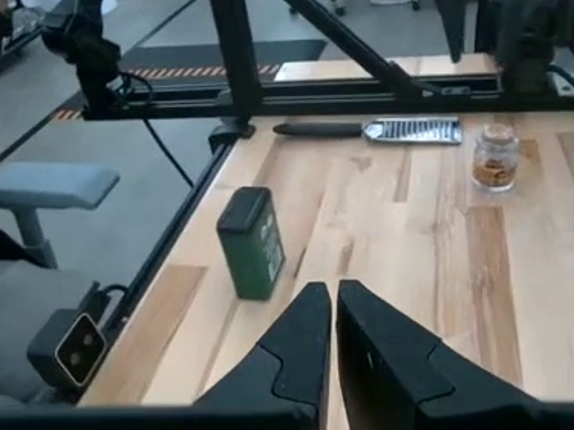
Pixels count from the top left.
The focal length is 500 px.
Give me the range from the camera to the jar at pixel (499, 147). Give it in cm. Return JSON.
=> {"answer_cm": 46.7}
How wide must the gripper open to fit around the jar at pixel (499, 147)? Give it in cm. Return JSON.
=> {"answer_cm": 4.1}
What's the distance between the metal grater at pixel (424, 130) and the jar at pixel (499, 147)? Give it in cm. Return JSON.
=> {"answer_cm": 14.6}
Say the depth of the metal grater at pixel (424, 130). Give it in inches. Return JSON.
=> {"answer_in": 23.7}
